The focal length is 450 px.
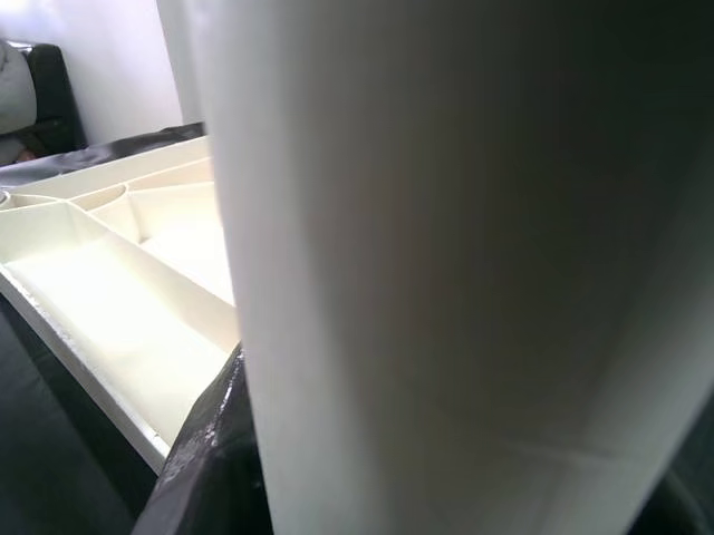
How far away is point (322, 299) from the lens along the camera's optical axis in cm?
7.0

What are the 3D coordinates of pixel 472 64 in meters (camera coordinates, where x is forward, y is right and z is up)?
(0.054, 0.014, 0.024)

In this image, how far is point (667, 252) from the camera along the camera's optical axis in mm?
61

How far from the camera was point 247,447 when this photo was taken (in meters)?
0.07

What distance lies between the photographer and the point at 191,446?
0.232ft

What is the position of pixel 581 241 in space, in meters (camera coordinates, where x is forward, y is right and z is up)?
(0.060, 0.030, 0.003)

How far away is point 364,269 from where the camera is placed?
0.218 feet

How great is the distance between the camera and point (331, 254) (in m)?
0.06

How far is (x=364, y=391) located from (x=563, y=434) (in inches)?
1.26

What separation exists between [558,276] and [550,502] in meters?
0.04

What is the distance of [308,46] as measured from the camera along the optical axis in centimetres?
6.4

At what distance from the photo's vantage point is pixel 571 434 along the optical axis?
7.1 centimetres

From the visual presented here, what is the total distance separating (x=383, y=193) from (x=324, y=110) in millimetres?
14

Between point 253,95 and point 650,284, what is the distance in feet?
0.25

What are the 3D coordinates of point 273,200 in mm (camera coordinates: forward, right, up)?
(72, -13, 10)

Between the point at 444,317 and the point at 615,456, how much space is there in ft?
0.12

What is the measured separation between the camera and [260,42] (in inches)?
3.41
